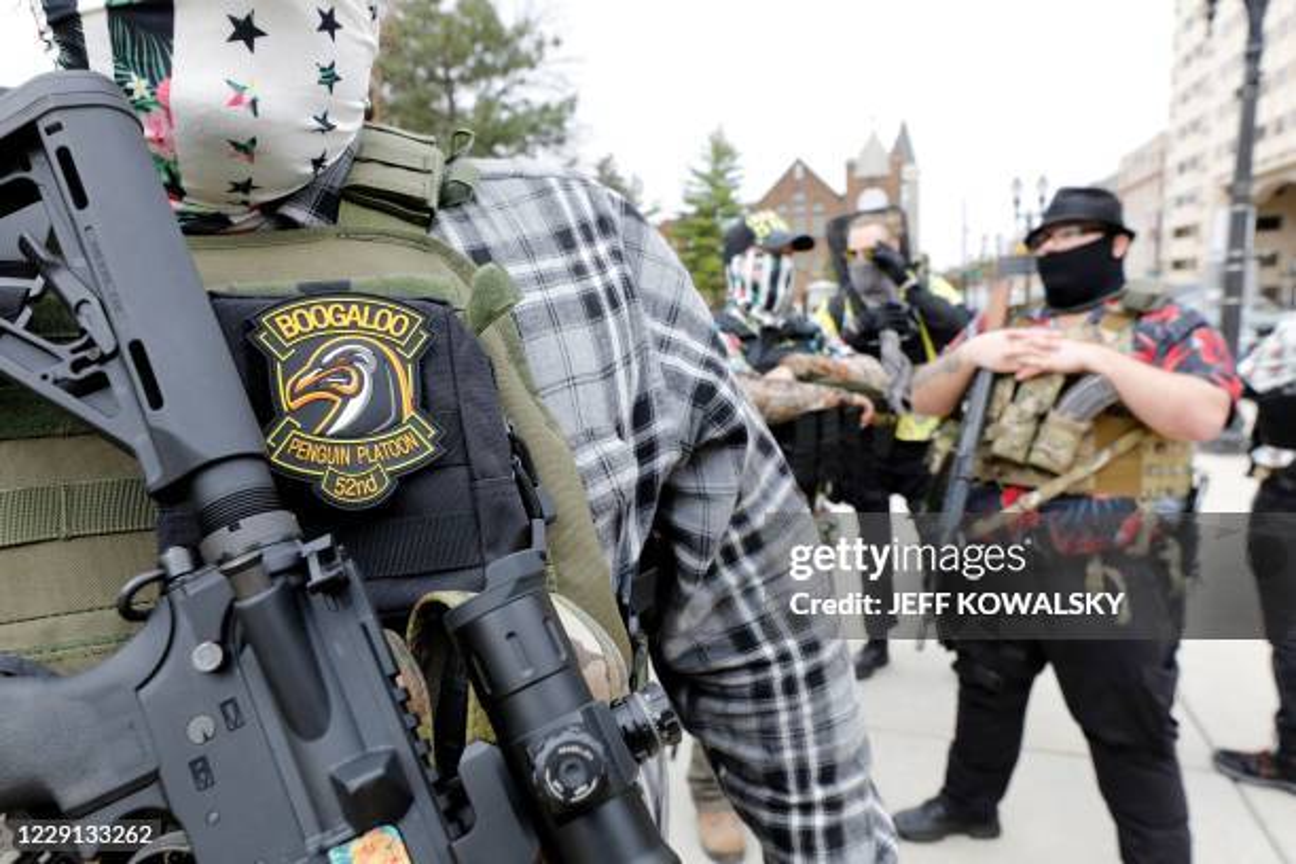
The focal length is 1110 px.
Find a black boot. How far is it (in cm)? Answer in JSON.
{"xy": [943, 822], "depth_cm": 287.8}
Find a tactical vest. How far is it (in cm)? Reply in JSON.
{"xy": [1078, 435], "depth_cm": 253.9}
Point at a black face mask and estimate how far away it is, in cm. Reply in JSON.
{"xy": [1081, 276], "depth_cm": 269.6}
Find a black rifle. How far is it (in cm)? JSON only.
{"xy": [964, 458], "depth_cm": 277.3}
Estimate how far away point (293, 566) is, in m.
1.059
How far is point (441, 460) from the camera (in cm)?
114.8
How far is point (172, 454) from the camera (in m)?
1.079
